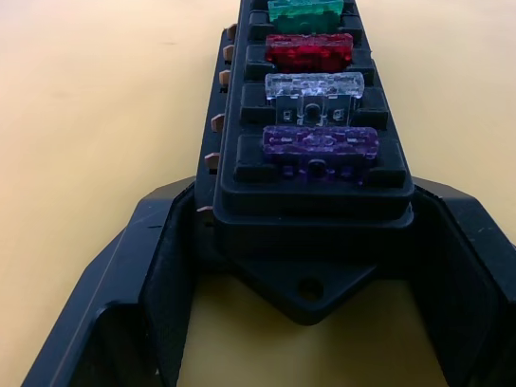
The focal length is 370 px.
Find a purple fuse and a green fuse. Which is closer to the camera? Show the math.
Purple fuse: at (329, 154), depth ~ 7.1 cm
Green fuse: at (299, 16), depth ~ 11.4 cm
Compare the depths: 7.1 < 11.4
Closer to the camera: purple fuse
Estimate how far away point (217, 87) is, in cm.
11.9
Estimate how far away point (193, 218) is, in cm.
8.0
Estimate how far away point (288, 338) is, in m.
0.079
